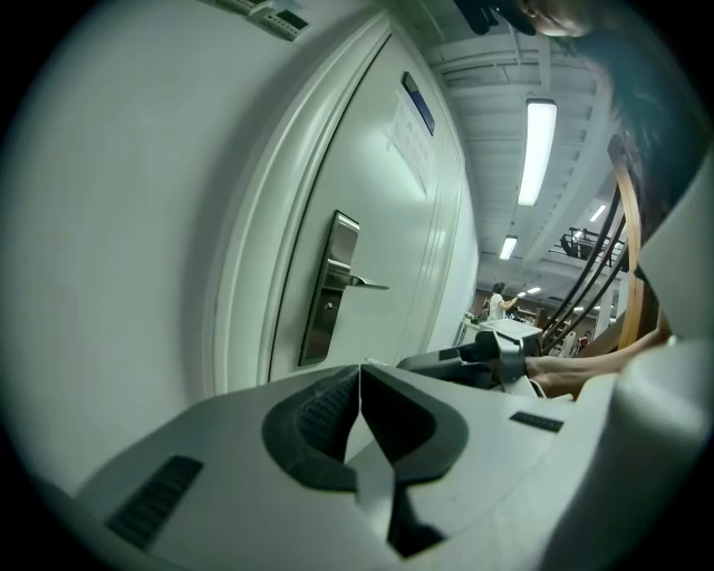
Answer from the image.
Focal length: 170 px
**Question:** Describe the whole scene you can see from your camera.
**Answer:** A pale door with a metal lever handle stands in a white wall, with black gripper jaws in the foreground. Someone is close by on the right, partly cut off by the edge of the view. Behind them is a large room with a white ceiling, long lights and another person in the distance.

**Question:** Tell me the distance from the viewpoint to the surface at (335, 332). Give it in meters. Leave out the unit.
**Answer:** 0.380

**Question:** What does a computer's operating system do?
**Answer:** It manages the computer's hardware and lets other programs run on it.

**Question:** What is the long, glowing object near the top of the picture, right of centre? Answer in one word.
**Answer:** Light

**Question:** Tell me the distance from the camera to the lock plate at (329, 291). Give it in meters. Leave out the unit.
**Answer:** 0.329

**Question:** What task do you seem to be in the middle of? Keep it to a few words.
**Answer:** Probably opening a door

